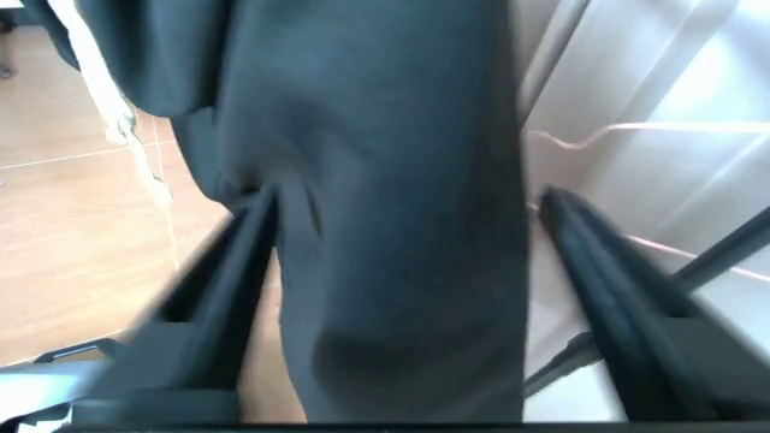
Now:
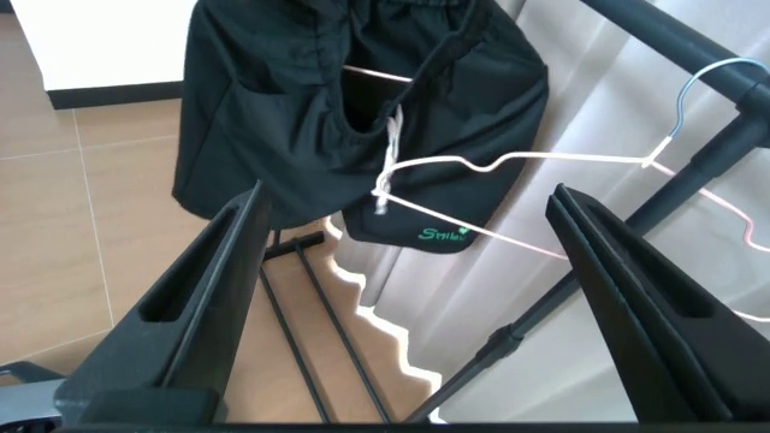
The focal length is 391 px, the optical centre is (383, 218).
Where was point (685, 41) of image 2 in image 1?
out of view
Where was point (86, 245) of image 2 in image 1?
[161, 233]
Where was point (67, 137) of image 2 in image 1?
[146, 132]
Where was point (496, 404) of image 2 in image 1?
[566, 410]
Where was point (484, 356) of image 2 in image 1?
[560, 360]
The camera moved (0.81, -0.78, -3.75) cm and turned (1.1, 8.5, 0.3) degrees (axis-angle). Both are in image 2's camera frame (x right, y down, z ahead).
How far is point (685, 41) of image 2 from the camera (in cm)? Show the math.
In image 1: out of view, so can't triangulate
Depth by eye ≈ 27.6 cm
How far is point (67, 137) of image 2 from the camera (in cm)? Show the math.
In image 1: (146, 132)
Lens distortion: small
Without the rotation = (146, 132) rotated by (-1.1, -8.5, -0.3) degrees = (59, 132)
Disparity in x = 59 − 67 = -8 px, too small to triangulate
Depth by eye ≈ 151.8 cm
